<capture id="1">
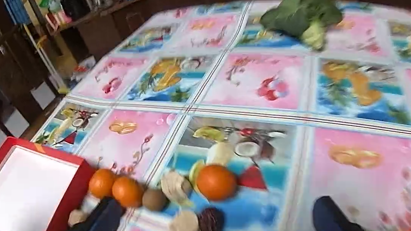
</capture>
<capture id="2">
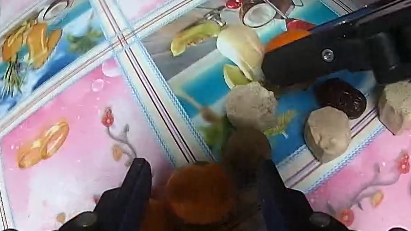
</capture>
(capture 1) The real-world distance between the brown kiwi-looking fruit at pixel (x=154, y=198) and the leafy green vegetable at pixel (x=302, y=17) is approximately 32.5 centimeters.
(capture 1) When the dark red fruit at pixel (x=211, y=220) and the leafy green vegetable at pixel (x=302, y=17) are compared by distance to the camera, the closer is the dark red fruit.
